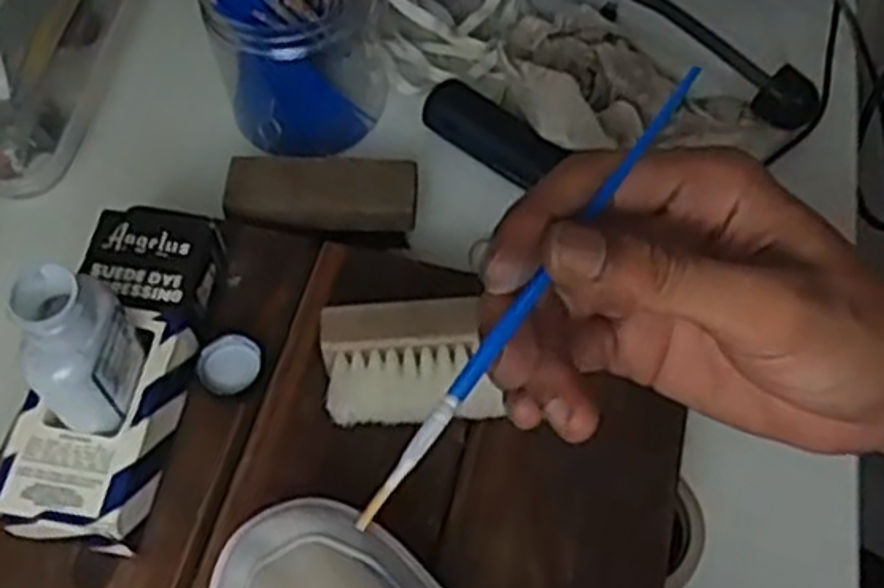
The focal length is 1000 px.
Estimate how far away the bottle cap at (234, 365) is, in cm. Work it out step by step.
Edges: (196, 365), (263, 365)
Actual size ≈ 2.9 cm
Apparent size = 263 - 196 = 67 px
Distance from the camera = focal length · actual size / apparent size = 1000 · 2.9 / 67 = 43.3 cm
